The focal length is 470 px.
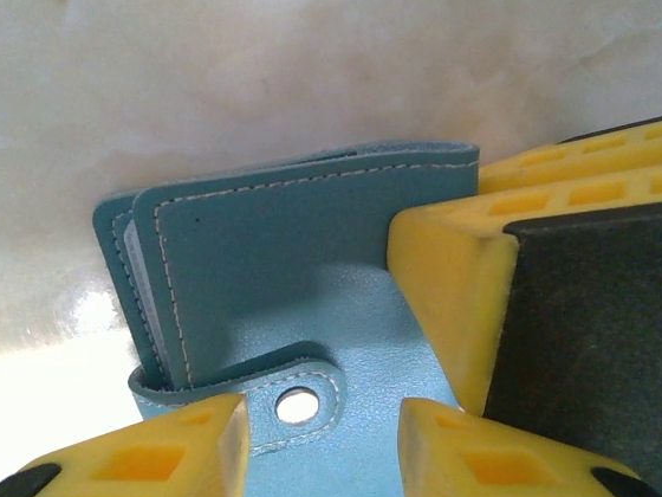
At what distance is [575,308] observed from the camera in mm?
64

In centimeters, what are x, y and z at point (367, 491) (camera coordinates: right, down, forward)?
(1.0, 6.8, 13.0)

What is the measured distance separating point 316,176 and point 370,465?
3.21 inches

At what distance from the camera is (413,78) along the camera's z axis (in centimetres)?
10.4

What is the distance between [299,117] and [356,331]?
49mm

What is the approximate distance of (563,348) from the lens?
0.221 feet

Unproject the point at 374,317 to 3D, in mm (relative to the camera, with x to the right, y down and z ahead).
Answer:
(10, 16, 107)

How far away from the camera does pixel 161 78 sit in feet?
0.292

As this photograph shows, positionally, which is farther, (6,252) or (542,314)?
(6,252)

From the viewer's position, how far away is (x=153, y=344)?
103 millimetres

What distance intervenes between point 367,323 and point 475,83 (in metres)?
0.061

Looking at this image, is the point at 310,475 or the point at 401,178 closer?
the point at 401,178

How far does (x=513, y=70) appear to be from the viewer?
11.0cm

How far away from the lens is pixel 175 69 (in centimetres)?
8.9

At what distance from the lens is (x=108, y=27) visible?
0.272 ft

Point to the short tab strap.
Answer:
(246, 387)

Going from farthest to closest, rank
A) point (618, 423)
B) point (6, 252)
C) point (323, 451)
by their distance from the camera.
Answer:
point (323, 451) → point (6, 252) → point (618, 423)
